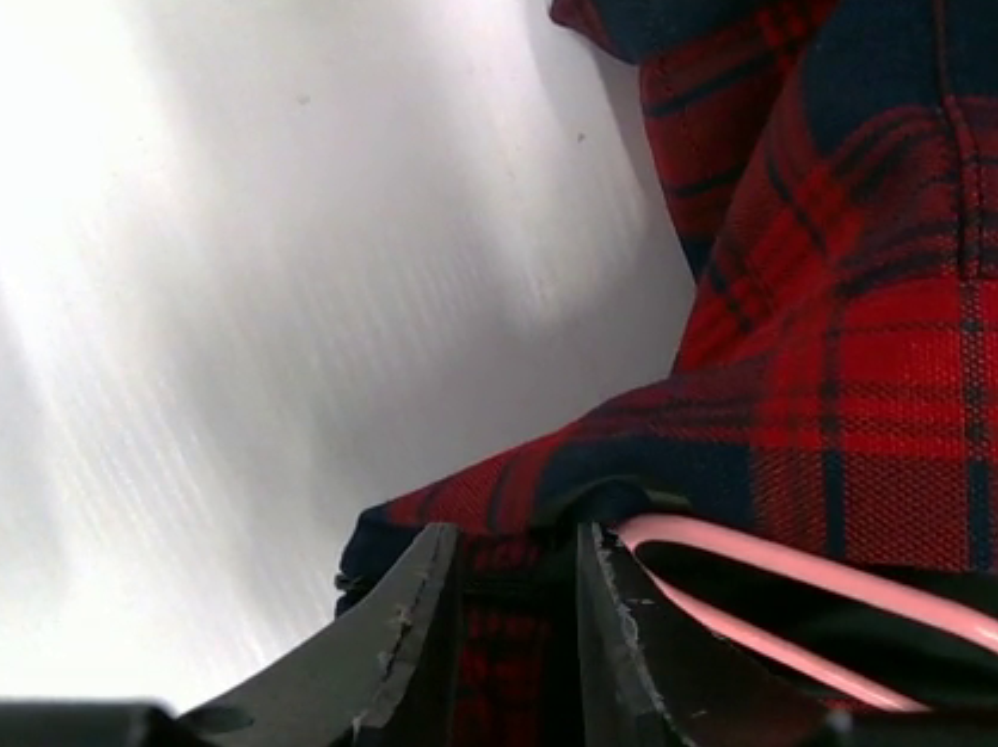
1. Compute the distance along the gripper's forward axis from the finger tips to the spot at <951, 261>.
1.0 inches
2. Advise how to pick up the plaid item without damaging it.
Pinch a fold gently, lift slowly
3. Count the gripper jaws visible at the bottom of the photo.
Two jaws
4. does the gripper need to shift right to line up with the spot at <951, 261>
yes
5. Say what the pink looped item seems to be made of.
It seems to be made of smooth, glossy plastic.
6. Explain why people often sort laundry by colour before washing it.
Sorting helps stop dye from dark or bright clothes from staining lighter ones.
